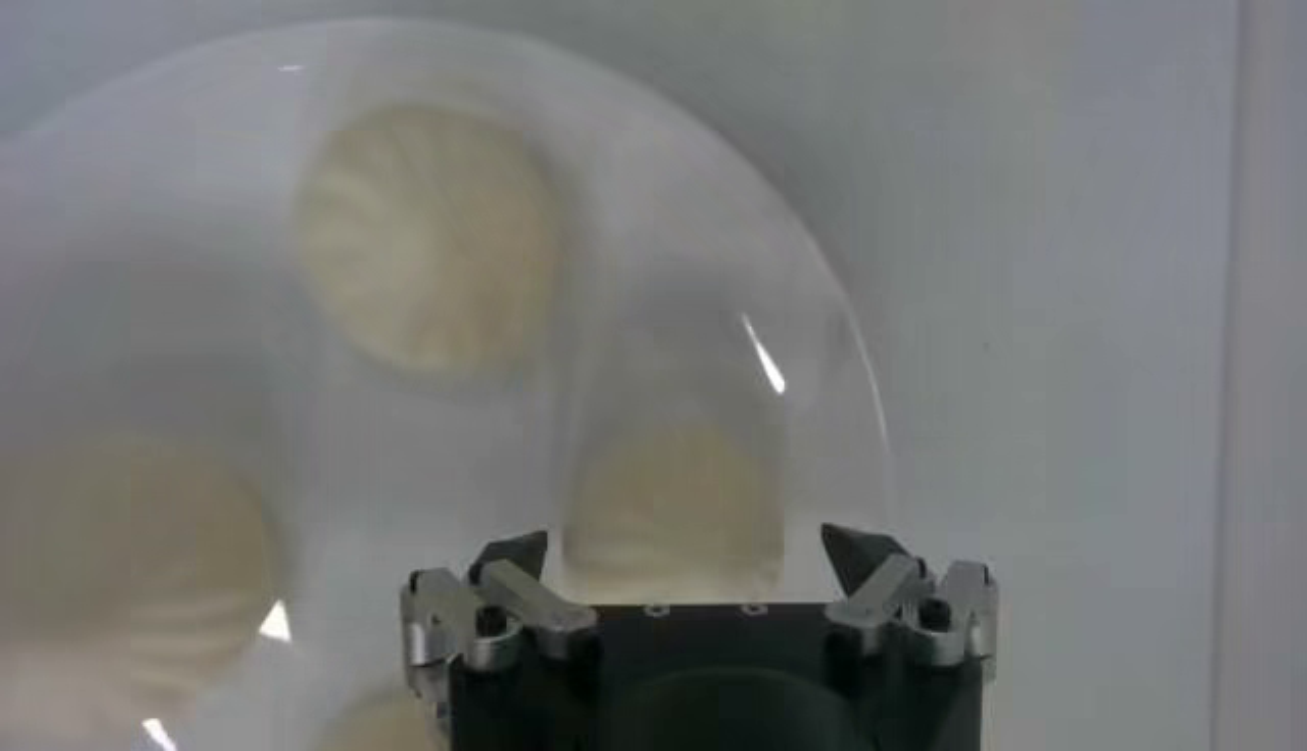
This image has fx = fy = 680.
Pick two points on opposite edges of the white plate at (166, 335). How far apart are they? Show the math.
Physical span ~ 22.4 cm
Edge pixels: (149, 428), (807, 235)
Apparent span = sqrt((807 - 149)**2 + (428 - 235)**2) = 686 px
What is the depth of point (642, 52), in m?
0.254
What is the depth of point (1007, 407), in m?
0.300
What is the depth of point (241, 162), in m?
0.199
